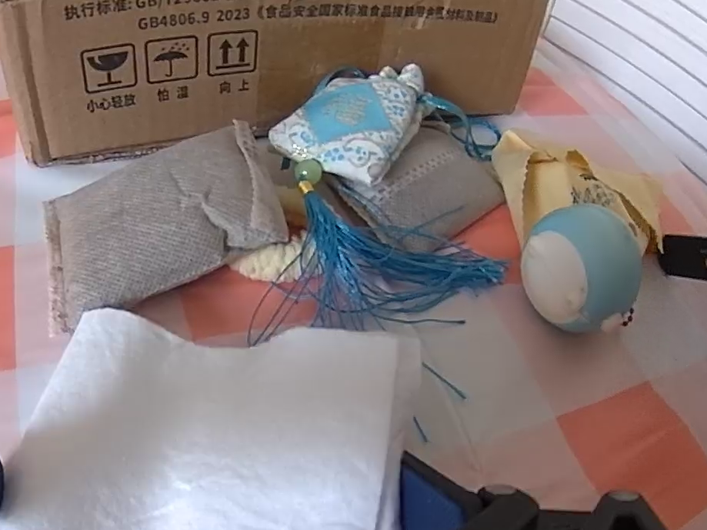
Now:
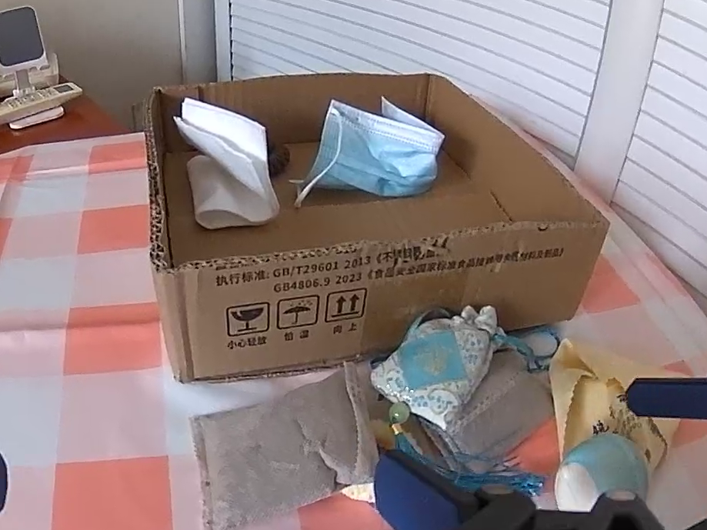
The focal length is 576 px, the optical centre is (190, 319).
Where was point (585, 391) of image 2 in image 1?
[538, 176]
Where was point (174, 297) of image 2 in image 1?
[14, 36]
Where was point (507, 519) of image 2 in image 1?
on the gripper
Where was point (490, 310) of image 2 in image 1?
[414, 69]
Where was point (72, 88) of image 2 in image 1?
out of view
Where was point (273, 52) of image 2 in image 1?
out of view
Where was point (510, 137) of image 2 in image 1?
out of view
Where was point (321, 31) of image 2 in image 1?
out of view
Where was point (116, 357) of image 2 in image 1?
out of view
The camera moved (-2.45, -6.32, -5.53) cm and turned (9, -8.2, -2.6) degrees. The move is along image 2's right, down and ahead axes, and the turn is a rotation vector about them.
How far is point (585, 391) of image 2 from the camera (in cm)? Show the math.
Same point in image 1: (538, 176)
Lens distortion: too large to triangulate
Depth: about 25.0 cm
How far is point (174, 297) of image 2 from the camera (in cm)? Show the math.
Same point in image 1: (14, 36)
Lens distortion: too large to triangulate
Depth: about 25.9 cm
